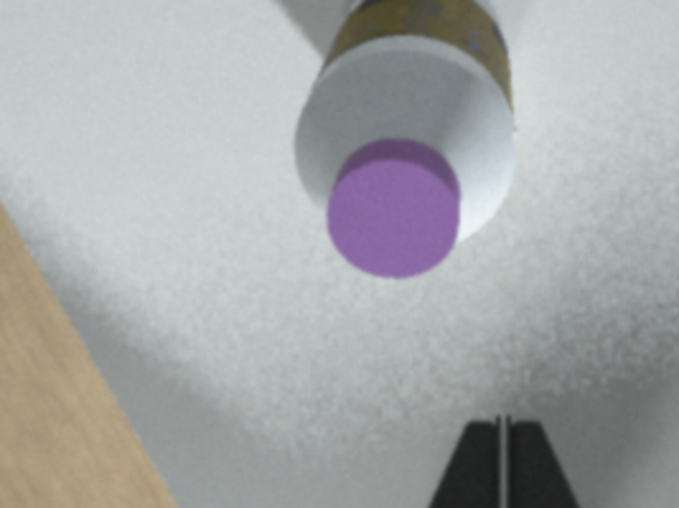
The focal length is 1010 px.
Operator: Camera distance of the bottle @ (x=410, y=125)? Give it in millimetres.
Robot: 236
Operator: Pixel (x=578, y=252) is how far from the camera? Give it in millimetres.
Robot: 362
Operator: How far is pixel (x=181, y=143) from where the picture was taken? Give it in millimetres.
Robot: 361
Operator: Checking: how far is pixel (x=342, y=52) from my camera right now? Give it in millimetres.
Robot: 265
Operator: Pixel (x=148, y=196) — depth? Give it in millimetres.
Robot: 373
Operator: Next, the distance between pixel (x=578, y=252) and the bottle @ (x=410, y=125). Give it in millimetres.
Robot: 148
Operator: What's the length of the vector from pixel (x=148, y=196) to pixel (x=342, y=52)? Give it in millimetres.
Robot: 131
